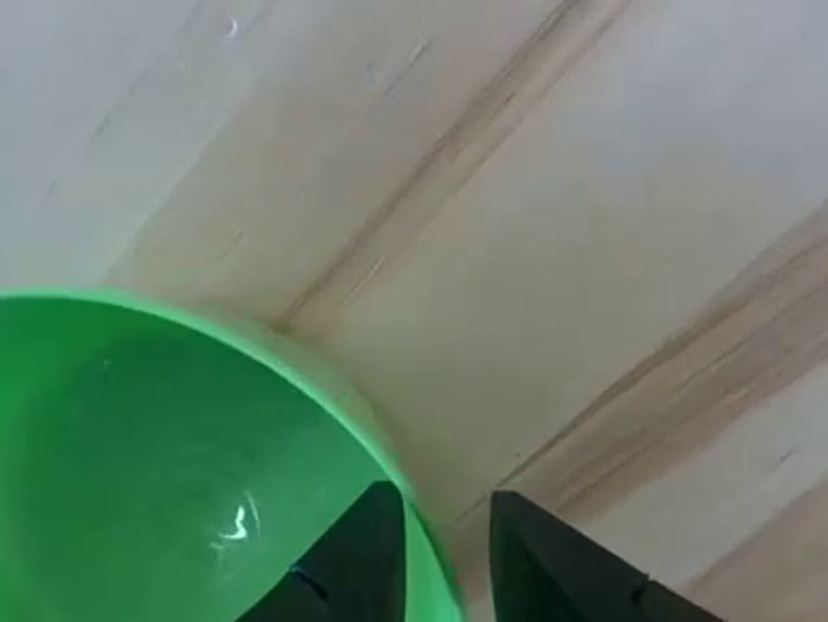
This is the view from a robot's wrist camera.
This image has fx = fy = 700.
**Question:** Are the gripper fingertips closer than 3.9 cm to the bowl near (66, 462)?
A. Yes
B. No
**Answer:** B

